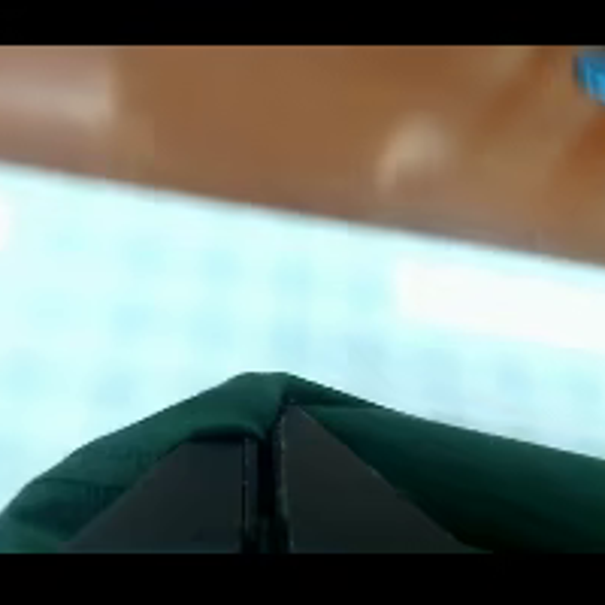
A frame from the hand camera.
Input: Which one's further back, pixel (x=524, y=158) or pixel (x=7, y=279)?
Output: pixel (x=524, y=158)
Input: distance camera pixel (x=467, y=310)
Output: 749 mm
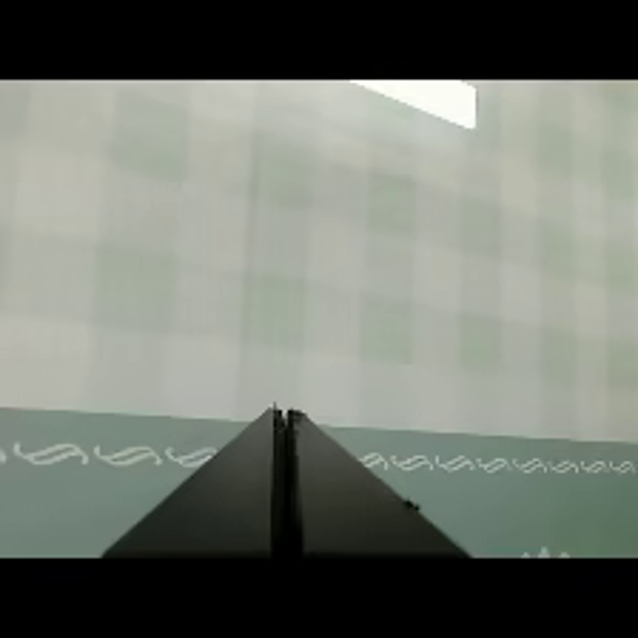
Input: Which one's further back, pixel (x=52, y=351) or pixel (x=539, y=528)?
Output: pixel (x=539, y=528)
Input: distance camera pixel (x=41, y=497)
Output: 293 mm
